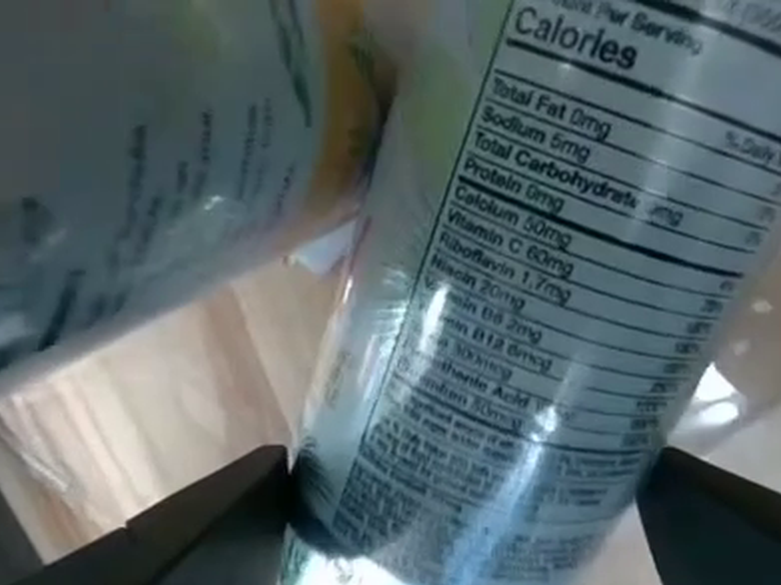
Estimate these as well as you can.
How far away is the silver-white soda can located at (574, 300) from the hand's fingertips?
0.045 m
